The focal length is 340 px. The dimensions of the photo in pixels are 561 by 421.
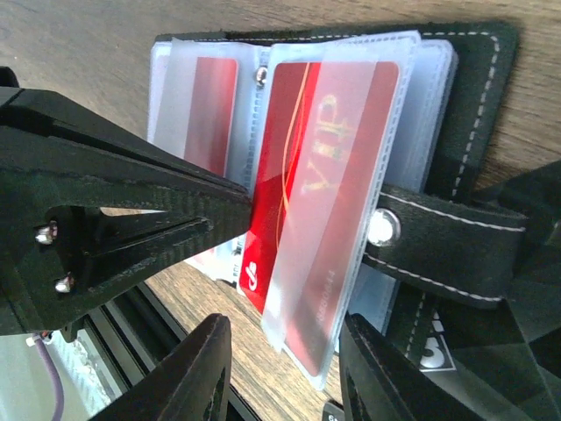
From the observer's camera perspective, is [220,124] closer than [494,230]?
No

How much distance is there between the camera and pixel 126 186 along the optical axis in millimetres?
97

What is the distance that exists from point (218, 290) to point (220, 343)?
0.08 m

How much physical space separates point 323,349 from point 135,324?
177 millimetres

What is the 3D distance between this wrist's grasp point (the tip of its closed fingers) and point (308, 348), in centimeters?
0.9

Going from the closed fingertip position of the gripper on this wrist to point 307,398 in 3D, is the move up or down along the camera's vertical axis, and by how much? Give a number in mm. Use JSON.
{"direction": "down", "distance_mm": 40}

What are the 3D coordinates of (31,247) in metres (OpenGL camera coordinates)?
(-0.068, -0.010, -0.093)

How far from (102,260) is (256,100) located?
81 millimetres

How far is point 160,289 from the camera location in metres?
0.20

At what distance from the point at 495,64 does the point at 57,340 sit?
0.39 meters

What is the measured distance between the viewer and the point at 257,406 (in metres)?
0.15

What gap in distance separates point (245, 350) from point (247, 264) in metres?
0.05

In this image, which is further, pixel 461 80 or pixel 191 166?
pixel 191 166

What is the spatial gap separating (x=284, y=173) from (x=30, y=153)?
0.07 m

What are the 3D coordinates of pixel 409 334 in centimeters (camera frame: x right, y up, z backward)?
(3.8, -3.6, -9.9)

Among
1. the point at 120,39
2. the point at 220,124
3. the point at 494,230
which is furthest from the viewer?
the point at 120,39

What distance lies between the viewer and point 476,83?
0.08m

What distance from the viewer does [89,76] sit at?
231 mm

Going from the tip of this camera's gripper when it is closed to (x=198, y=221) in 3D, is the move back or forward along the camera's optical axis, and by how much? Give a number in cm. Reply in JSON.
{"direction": "forward", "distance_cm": 3.1}

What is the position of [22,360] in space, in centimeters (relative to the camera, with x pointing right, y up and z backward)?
(-33.5, -19.7, -44.2)

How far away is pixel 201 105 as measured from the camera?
13.3cm

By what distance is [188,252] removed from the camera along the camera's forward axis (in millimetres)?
124

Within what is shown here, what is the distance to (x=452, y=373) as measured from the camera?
0.316 ft

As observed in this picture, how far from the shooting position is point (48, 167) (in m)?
0.09

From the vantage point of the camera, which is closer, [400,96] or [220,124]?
[400,96]

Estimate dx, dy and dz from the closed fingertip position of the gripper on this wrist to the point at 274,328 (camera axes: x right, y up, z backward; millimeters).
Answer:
(-3, -4, -17)

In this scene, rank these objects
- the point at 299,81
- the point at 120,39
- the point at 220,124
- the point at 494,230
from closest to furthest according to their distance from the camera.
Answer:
the point at 494,230
the point at 299,81
the point at 220,124
the point at 120,39
